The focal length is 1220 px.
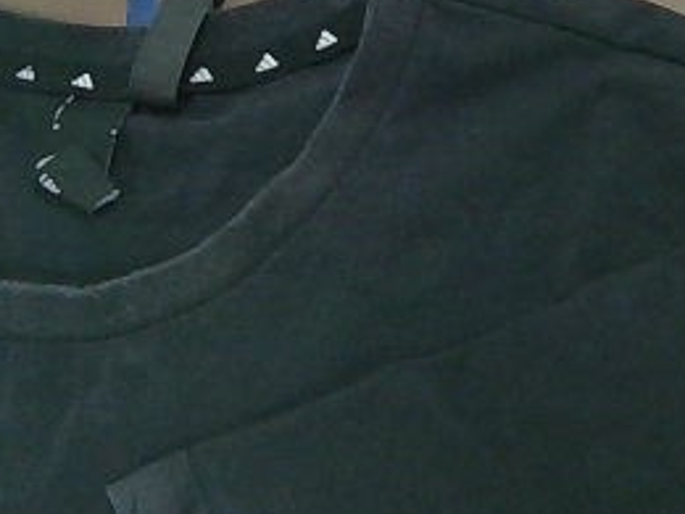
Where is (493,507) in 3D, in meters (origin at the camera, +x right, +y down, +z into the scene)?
(0.037, 0.060, 0.307)

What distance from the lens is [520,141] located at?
0.33 m

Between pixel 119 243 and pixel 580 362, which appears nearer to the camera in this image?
pixel 580 362

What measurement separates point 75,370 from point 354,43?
0.397 feet

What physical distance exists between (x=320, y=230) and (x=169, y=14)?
0.08 metres

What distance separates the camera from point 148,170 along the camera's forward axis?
0.35 metres

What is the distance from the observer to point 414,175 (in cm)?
33.2

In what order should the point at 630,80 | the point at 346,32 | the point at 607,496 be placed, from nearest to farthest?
1. the point at 607,496
2. the point at 630,80
3. the point at 346,32

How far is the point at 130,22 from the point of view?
368 millimetres

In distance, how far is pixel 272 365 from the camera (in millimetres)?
330

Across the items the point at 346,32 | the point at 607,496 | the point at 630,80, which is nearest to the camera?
the point at 607,496

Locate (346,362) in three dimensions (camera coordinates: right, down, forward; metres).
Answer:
(0.001, 0.027, 0.325)

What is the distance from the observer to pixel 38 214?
358 millimetres

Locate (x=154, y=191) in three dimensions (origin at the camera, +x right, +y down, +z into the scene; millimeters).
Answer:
(-54, -19, 351)

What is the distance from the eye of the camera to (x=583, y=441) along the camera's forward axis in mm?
305

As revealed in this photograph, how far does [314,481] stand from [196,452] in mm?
34

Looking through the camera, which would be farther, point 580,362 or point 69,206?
point 69,206

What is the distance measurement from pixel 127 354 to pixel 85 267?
29 mm

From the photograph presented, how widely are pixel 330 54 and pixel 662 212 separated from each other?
0.10 m

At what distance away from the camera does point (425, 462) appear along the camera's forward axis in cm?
31.4

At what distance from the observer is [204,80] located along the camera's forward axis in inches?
13.90

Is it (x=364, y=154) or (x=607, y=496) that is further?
(x=364, y=154)

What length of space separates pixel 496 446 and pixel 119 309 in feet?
0.36
